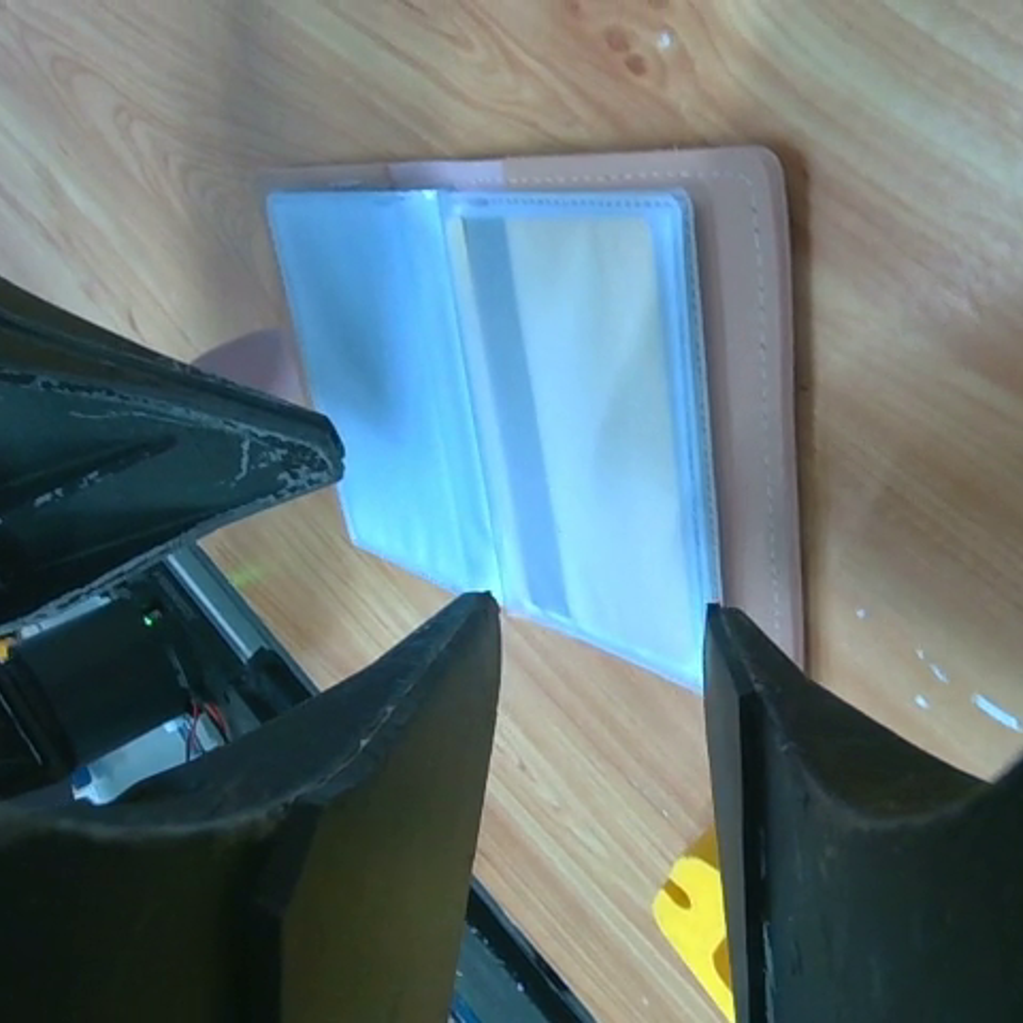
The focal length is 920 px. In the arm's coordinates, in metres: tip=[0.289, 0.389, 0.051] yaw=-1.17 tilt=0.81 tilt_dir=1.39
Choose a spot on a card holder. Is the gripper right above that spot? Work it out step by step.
Card holder: pixel (495, 310)
Where the gripper would land: (696, 556)
Offset right in the picture ≈ -0.050 m
Offset up in the picture ≈ 0.036 m
Picture right, in the arm's axes = (cos(yaw), sin(yaw)) = (cos(-1.17), sin(-1.17)) = (0.390, -0.921)
Picture up, in the arm's axes = (-sin(yaw), cos(yaw)) = (0.921, 0.390)
Move = offset right * picture right + offset up * picture up = -0.050 * (0.390, -0.921) + 0.036 * (0.921, 0.390) = (0.014, 0.060) m
Target = tip + move = (0.289, 0.389) + (0.014, 0.060) = (0.303, 0.449) m
Length of the move = sqrt(0.014^2 + 0.060^2) = 0.062 m
Lined up (within 0.02 m)? 0.062 >= 0.02, so no
